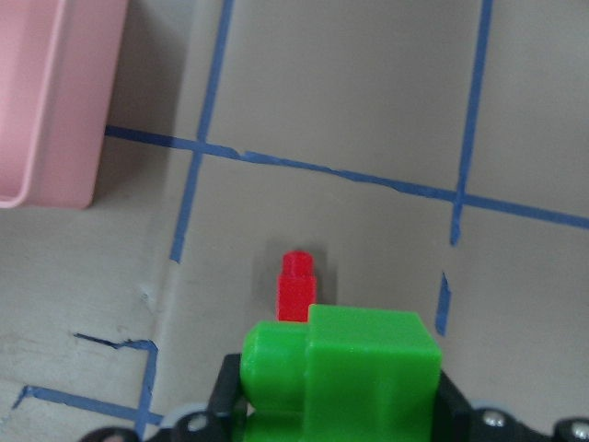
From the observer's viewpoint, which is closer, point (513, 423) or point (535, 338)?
point (513, 423)

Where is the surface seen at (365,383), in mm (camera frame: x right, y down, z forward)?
(20, 46, 121)

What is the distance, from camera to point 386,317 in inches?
5.55

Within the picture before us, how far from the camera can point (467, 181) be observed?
0.379 meters

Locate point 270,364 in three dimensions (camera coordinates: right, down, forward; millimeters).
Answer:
(-8, 43, 128)

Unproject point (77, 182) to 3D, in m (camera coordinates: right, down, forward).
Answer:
(-0.177, -0.031, 0.347)

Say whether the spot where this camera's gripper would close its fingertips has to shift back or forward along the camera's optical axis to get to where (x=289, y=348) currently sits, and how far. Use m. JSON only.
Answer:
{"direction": "back", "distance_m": 0.031}

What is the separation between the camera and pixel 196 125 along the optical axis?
1.275ft

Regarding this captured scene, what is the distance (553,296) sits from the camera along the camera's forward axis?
14.52 inches

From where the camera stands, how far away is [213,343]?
373mm

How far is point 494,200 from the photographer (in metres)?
0.377

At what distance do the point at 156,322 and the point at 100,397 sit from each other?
0.262 feet

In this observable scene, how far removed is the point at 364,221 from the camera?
0.378m

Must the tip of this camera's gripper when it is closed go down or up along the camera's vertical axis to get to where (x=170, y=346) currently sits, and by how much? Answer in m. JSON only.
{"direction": "down", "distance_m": 0.052}

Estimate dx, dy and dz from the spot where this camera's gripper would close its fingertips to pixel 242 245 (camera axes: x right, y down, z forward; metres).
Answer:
(-0.060, -0.036, 0.219)

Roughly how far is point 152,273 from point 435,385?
11.96 inches

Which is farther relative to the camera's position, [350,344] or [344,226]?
[344,226]

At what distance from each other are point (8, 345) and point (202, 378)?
0.574 feet

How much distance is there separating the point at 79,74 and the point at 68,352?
0.235m

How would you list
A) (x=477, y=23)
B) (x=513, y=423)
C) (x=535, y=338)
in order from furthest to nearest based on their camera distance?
(x=477, y=23)
(x=535, y=338)
(x=513, y=423)

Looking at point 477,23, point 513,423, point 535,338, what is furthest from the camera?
point 477,23

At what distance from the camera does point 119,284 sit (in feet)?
1.243

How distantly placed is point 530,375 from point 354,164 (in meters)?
0.235

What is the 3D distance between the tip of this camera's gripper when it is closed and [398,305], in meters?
0.225

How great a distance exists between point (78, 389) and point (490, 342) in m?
0.359

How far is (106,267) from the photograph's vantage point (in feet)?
1.248

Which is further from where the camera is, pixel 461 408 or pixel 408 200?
pixel 408 200
